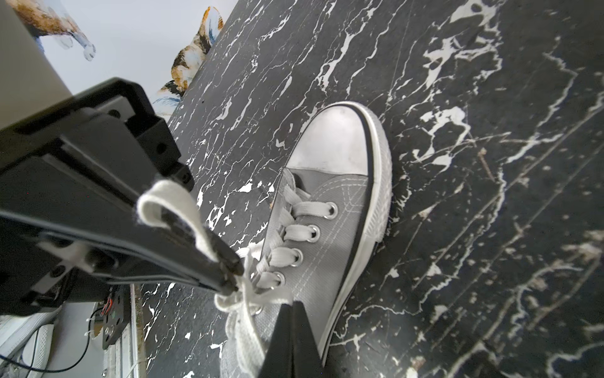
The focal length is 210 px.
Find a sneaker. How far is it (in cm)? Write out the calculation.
Position in the image: (326, 227)
Edge pixels: (267, 229), (361, 273)
Apparent size = √((361 − 267)² + (273 − 229)²) = 104 px
True size ≈ 6.7 cm
Depth = focal length × true size ÷ apparent size = 210 × 6.7 ÷ 104 = 13.5 cm
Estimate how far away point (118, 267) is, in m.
0.101
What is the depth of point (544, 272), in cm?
9.8
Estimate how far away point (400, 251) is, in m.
0.136
